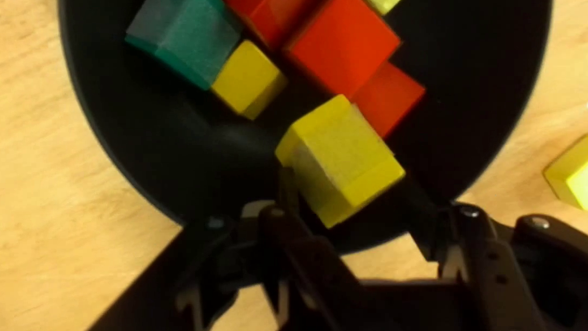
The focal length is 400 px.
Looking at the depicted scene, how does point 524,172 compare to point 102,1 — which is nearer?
point 102,1

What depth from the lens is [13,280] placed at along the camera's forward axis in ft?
0.679

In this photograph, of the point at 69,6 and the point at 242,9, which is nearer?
the point at 69,6

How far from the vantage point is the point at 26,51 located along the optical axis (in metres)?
0.176

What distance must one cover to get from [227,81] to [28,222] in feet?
0.421

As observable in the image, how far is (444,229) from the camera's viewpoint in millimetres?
129

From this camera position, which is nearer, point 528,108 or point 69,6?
point 69,6

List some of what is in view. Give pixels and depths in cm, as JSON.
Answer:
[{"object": "green block", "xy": [185, 29], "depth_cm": 15.3}, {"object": "tilted yellow block", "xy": [346, 153], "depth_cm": 14.5}]

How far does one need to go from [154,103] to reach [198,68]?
24 mm

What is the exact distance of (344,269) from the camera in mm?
92

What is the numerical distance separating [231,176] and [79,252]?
100mm

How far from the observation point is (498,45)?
0.157 metres

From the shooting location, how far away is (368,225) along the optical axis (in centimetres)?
16.3

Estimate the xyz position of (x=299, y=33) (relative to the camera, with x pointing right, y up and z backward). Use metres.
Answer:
(0.002, 0.055, -0.164)

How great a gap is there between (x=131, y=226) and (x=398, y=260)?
0.160 m

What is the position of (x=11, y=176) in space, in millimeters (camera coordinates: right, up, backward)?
(-139, -5, -191)

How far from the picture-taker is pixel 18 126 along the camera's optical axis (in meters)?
0.185

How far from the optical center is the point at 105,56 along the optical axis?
13.8 centimetres
